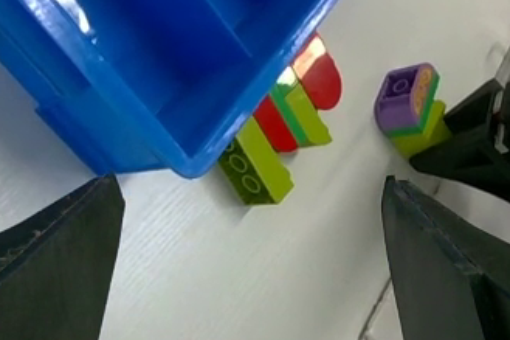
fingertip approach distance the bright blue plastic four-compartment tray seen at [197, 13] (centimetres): 17.0
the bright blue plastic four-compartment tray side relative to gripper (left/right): left
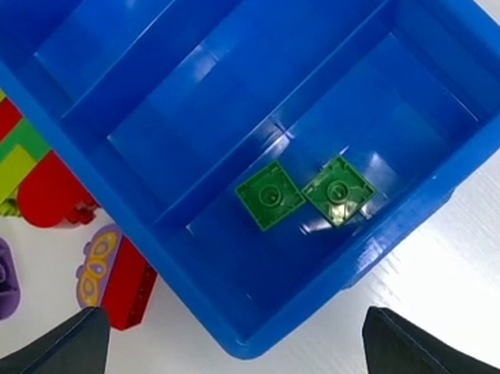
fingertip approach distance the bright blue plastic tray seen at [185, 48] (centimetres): 23.8
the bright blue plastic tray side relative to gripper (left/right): left
